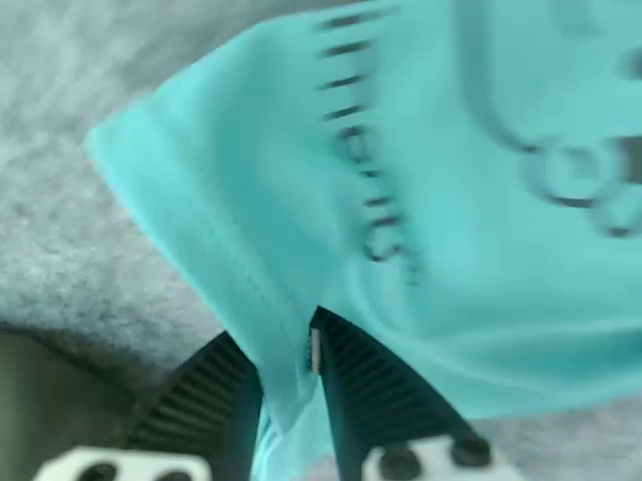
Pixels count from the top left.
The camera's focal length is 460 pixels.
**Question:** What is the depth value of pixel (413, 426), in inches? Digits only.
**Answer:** 3

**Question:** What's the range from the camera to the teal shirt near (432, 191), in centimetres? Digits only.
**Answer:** 13

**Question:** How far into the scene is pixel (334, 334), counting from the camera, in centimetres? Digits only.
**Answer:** 12

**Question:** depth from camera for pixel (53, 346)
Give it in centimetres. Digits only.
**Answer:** 16

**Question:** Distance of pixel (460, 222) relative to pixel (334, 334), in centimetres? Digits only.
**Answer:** 5

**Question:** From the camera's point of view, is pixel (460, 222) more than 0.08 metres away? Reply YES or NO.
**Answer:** YES

